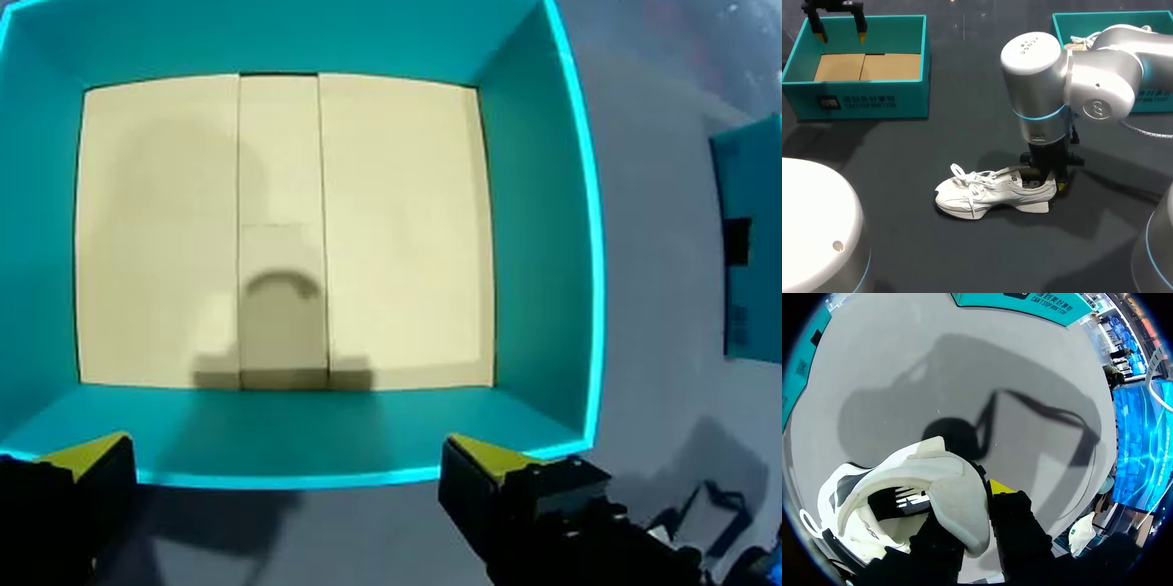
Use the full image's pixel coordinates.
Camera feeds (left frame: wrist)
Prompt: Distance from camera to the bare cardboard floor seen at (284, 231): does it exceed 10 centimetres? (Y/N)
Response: Y

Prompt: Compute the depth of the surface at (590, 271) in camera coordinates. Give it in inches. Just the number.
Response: 9.2

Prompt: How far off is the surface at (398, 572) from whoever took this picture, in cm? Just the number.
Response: 35.7

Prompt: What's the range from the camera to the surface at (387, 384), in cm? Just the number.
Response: 34.1

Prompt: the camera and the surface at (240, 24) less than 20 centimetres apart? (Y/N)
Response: N

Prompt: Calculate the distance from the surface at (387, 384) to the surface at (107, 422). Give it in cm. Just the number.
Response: 21.3

